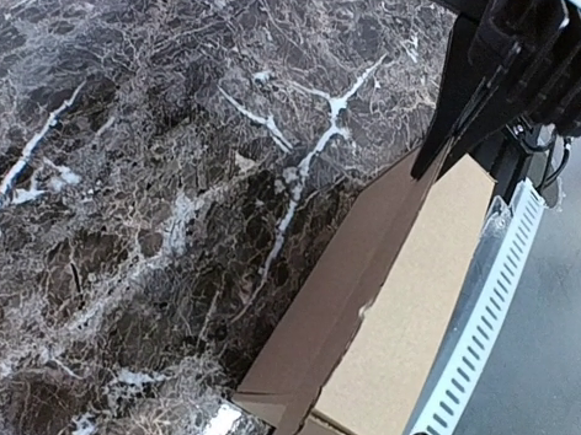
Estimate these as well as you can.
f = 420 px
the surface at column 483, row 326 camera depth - 327 mm
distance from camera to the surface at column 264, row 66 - 319 mm
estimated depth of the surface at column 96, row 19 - 271 mm
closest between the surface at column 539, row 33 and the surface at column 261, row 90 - the surface at column 539, row 33
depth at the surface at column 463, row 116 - 161 mm
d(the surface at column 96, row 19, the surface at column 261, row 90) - 141 mm
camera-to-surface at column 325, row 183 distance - 307 mm
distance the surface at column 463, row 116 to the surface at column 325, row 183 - 154 mm
